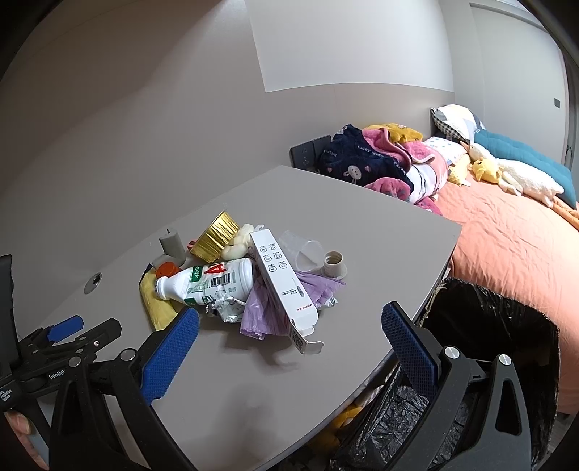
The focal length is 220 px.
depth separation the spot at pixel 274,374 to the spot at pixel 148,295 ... 3.2 inches
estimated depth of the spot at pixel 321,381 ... 6.9 inches
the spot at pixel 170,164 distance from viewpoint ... 16.4 inches
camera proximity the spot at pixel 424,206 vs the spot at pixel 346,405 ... The spot at pixel 346,405
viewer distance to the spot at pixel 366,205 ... 14.9 inches
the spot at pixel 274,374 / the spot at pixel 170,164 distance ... 17.7 inches
